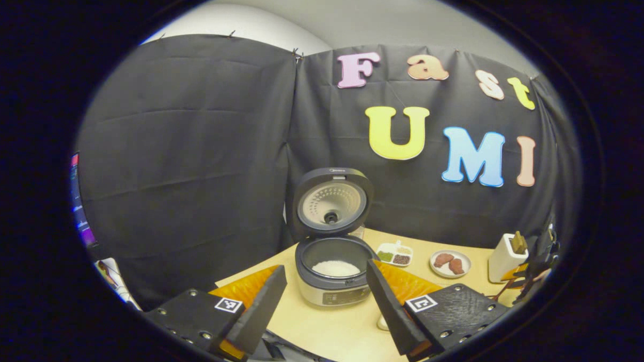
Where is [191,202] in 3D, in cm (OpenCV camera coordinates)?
(-70.1, 12.8, 71.1)

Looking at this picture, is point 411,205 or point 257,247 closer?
point 411,205

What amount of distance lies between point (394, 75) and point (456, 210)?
0.93m

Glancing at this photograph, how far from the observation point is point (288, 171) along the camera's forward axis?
1.16 meters

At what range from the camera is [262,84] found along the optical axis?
3.036ft

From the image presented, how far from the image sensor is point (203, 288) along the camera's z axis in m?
0.69

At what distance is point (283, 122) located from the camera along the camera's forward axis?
3.481 feet

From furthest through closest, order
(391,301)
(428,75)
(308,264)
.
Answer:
(428,75) > (308,264) > (391,301)

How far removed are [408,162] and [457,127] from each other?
14.54 inches

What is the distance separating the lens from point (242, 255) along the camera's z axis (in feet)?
3.02

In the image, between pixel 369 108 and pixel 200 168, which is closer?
pixel 200 168

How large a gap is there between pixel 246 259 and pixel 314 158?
88.5 centimetres

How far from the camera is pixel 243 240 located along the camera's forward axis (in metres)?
0.93

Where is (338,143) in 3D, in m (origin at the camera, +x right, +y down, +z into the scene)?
(0.098, -0.262, 1.009)

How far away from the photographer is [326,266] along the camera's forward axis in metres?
0.53

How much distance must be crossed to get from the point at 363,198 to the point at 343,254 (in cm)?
24.4

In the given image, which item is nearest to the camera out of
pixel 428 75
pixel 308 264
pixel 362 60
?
pixel 308 264

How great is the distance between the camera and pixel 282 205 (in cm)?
111.9

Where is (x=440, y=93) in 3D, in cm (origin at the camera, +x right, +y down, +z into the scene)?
(63.6, -54.5, 63.5)

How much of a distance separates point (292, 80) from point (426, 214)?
134.9 cm

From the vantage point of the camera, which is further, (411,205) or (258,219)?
(258,219)

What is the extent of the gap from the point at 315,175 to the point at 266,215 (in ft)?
2.45

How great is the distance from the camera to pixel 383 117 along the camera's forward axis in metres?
0.84
